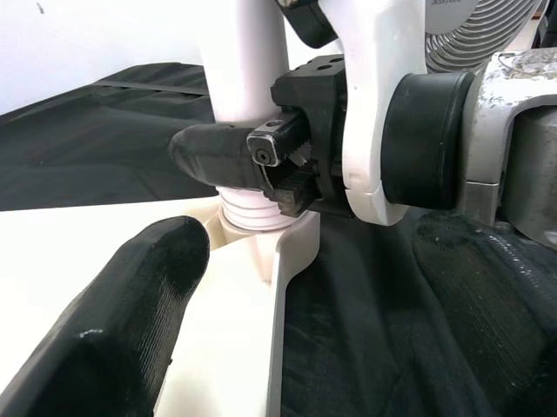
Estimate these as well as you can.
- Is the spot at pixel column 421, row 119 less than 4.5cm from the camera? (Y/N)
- N
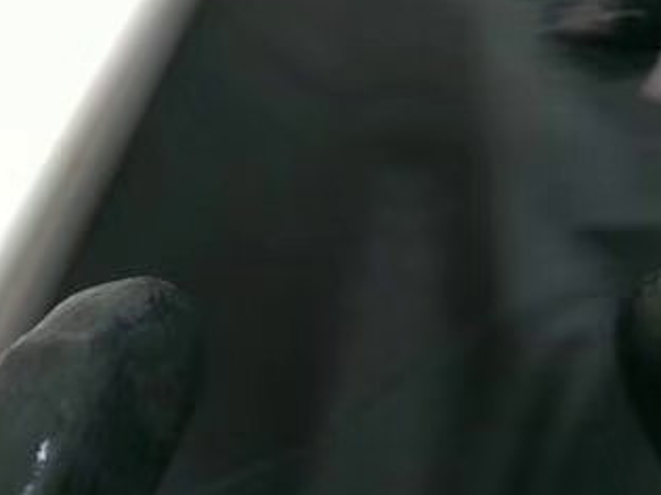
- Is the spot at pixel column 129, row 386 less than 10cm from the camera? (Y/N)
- Y
